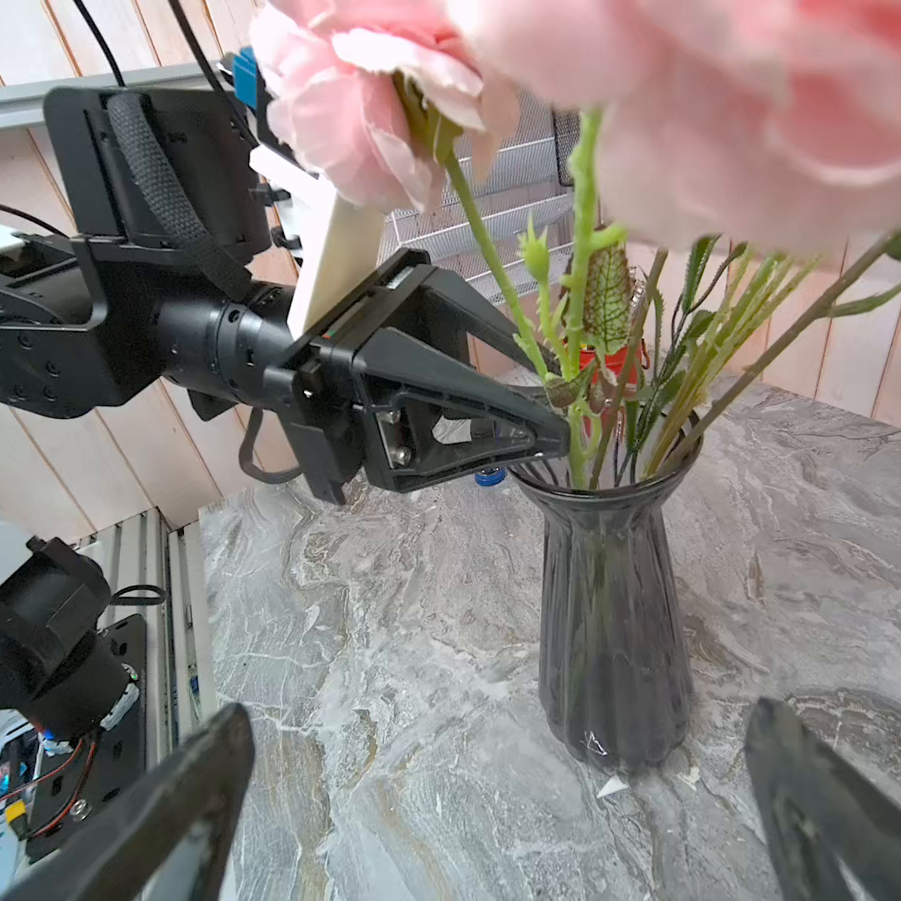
**How far away does the vase at x=616, y=625 sit from the point where this was shot in centimetres?**
~27.4 centimeters

**How far is the vase at x=616, y=625 displaced sideways from the gripper fingers in centimetres?**
right: 6.0 centimeters

